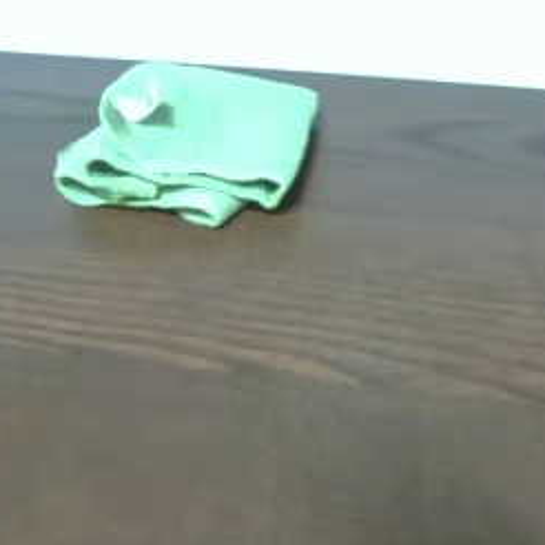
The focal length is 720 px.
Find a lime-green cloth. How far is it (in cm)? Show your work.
Position in the image: (196, 145)
Edge pixels: (96, 128), (299, 162)
Size in the image = sqrt((299 - 96)^2 + (162 - 128)^2) = 206 px
Real size: about 11.8 cm
Depth = focal length * real size / size in the image = 720 * 11.8 / 206 = 41.2 cm
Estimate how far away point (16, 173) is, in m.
0.451
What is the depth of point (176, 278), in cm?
37.8
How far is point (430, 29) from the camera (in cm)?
56.6
